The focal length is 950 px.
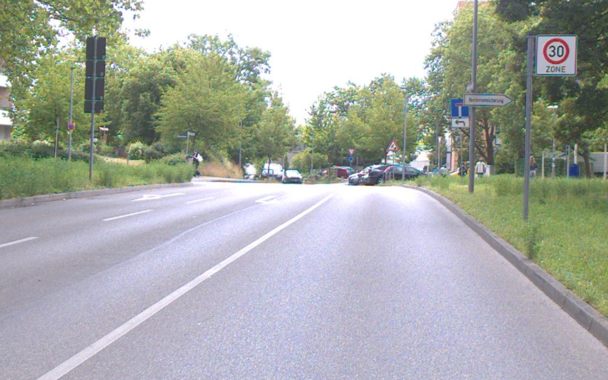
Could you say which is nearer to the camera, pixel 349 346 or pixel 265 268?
pixel 349 346

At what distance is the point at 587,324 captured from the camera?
26.8ft

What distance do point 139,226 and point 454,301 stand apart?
297 inches

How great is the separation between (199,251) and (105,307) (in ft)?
13.2

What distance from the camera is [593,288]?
8.83 m

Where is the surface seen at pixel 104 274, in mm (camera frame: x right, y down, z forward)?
(-2119, 856, 10090)

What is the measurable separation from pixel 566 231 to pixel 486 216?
123 inches

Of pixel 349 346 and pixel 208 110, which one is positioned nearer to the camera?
pixel 349 346

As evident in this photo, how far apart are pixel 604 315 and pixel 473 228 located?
852 cm

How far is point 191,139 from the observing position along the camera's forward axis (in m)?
65.3

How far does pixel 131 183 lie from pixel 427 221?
1253 cm

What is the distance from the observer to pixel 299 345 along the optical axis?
7.00 meters

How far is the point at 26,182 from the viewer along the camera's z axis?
20526 mm

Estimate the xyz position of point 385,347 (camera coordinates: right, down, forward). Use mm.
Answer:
(588, 1084, 7035)

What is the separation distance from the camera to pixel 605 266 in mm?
10000

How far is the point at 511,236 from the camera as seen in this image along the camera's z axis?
43.9ft

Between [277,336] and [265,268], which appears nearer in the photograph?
[277,336]

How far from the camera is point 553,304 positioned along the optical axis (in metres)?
9.11

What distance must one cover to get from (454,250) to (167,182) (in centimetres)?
1968

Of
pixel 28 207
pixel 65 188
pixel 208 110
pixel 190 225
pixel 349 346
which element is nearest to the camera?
pixel 349 346

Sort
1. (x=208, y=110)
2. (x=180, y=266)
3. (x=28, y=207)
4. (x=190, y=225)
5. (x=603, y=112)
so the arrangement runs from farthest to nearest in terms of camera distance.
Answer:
(x=208, y=110), (x=603, y=112), (x=28, y=207), (x=190, y=225), (x=180, y=266)

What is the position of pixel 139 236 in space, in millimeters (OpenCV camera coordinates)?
(-2405, 643, 13842)

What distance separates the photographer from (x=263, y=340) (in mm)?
7268
